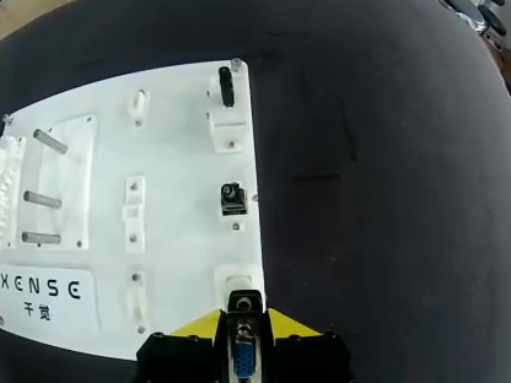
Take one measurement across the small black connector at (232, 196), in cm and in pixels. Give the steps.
Physical size ~ 2.0 cm
Opposite edges: (232, 183), (234, 214)
Size in the image = sqrt((234 - 232)**2 + (214 - 183)**2) = 31 px
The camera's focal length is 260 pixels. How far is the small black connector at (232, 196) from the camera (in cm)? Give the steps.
Distance = focal length * physical size / size in the image = 260 * 2.0 / 31 = 16.8 cm
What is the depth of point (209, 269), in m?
0.183
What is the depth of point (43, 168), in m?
0.179
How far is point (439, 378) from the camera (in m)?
0.187
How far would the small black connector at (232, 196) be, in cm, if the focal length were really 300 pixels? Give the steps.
Distance = focal length * physical size / size in the image = 300 * 2.0 / 31 = 19.4 cm
